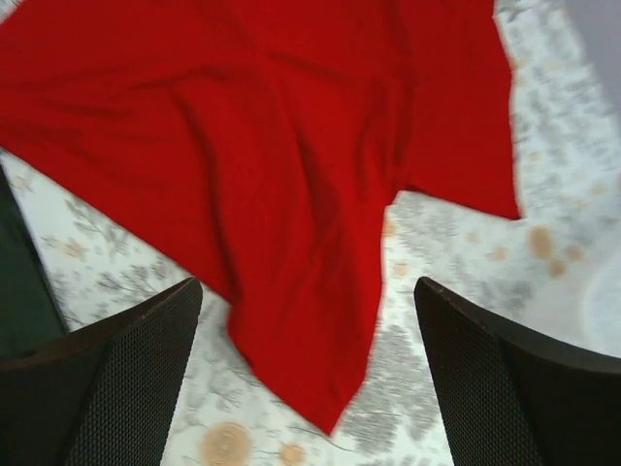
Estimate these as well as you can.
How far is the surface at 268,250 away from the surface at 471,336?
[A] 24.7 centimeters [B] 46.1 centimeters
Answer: A
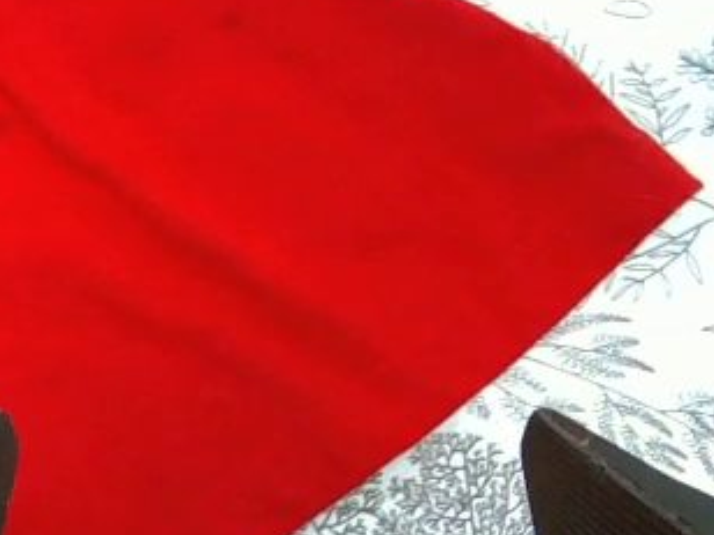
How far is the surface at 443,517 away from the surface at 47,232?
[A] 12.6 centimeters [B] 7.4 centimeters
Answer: A
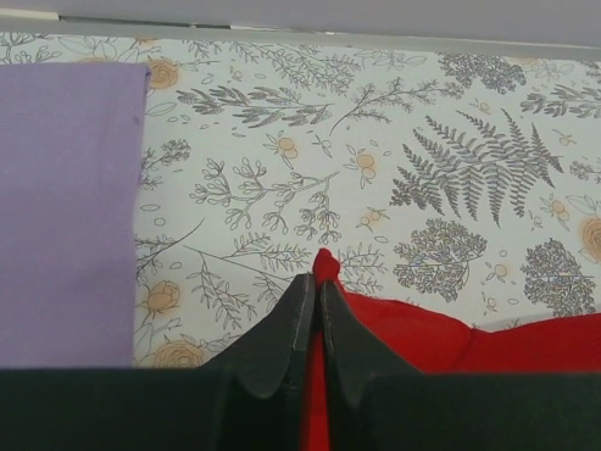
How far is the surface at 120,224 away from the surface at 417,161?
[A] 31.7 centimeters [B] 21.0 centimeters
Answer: B
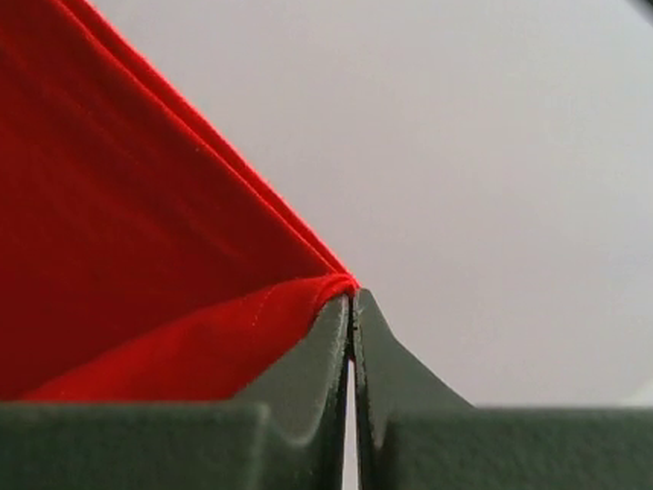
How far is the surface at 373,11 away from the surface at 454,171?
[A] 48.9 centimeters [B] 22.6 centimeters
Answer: B
